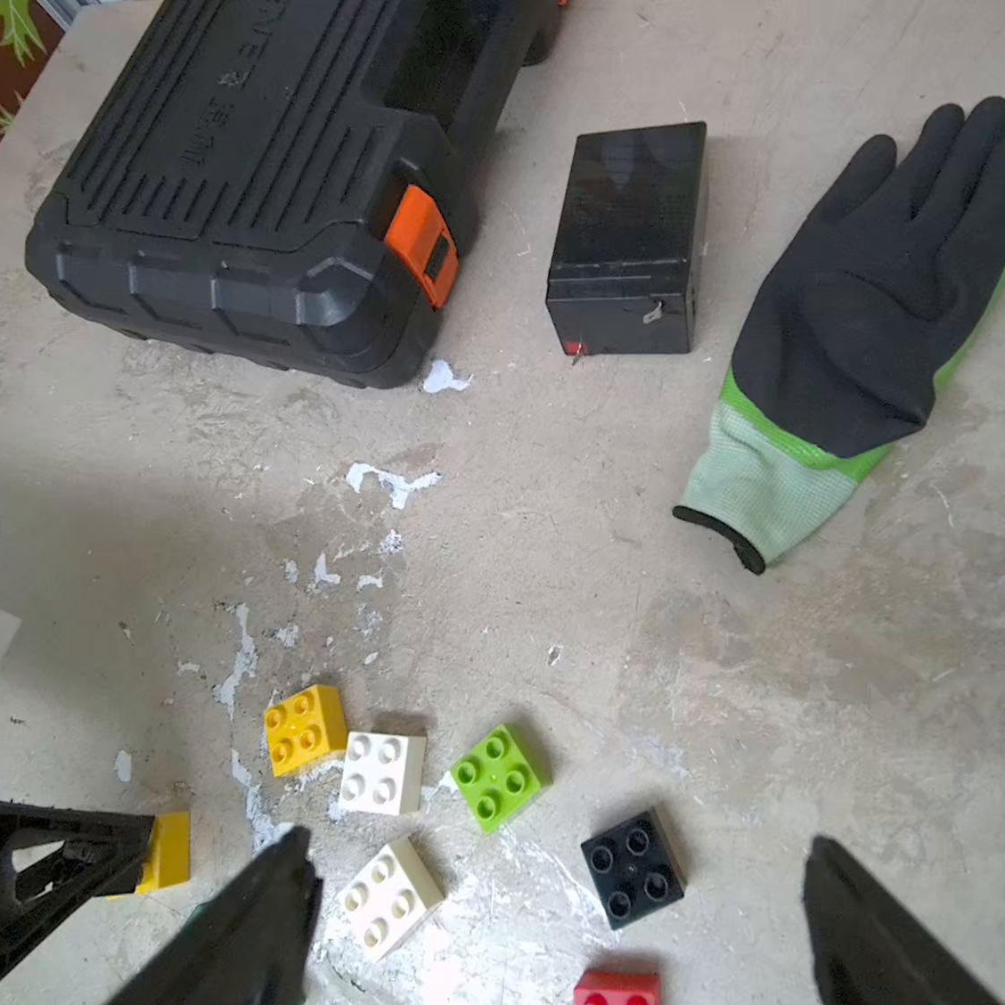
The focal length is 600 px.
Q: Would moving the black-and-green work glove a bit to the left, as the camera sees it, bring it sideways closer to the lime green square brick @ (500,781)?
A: yes
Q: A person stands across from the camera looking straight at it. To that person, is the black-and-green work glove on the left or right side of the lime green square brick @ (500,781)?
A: left
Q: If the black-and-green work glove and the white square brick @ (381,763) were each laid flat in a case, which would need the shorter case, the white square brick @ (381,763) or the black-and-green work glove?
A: the white square brick
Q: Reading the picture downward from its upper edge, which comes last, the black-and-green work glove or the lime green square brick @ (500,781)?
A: the lime green square brick
